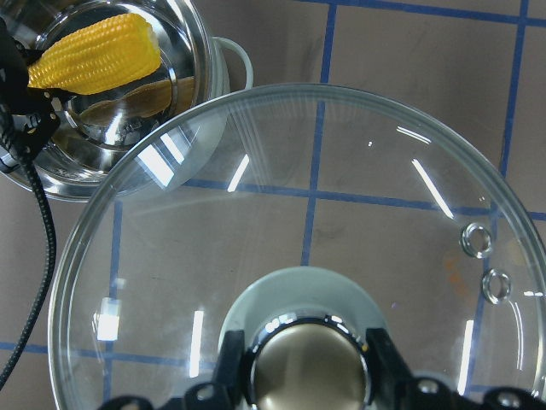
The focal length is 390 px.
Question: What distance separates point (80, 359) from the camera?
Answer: around 196 mm

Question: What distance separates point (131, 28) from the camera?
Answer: around 337 mm

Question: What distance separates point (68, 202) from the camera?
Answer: around 497 mm

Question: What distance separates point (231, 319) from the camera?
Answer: around 153 mm

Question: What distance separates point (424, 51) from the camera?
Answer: around 483 mm

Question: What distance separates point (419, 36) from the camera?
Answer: around 482 mm

